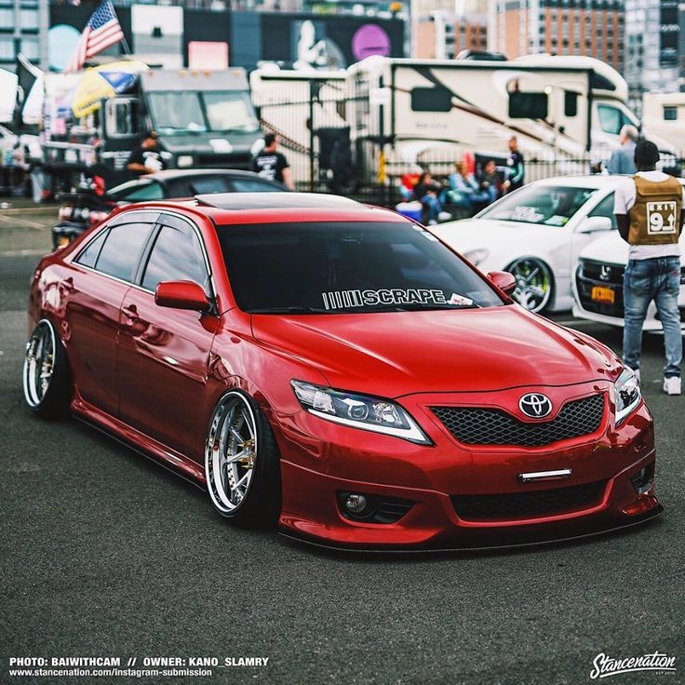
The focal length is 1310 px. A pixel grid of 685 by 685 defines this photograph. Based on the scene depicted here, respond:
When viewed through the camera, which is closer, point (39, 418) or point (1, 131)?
point (39, 418)

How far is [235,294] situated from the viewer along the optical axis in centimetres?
612

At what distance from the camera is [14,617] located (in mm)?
4508

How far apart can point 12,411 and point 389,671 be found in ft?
16.0

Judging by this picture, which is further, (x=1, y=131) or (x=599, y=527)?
(x=1, y=131)

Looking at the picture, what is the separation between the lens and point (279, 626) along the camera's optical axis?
4410mm

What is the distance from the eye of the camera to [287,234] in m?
6.54

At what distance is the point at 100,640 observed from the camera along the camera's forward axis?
14.0ft

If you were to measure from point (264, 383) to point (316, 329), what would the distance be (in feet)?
1.47

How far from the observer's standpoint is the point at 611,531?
18.0 ft

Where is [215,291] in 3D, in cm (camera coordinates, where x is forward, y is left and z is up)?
(618, 60, 24)

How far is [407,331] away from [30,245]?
714 inches

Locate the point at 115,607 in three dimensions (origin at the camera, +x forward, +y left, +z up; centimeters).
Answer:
(461, 80, -93)

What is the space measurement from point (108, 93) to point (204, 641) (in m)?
23.9

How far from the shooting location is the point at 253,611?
459cm

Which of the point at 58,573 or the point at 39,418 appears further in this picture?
the point at 39,418

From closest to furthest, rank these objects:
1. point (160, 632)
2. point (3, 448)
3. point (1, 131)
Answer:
point (160, 632)
point (3, 448)
point (1, 131)

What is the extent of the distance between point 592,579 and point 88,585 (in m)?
1.88

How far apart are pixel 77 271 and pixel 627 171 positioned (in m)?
10.2

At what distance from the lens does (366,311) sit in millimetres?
6129

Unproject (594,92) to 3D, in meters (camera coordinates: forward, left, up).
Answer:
(30.03, -5.76, 5.72)

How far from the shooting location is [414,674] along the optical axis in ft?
13.0

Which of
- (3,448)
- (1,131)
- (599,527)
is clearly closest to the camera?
(599,527)
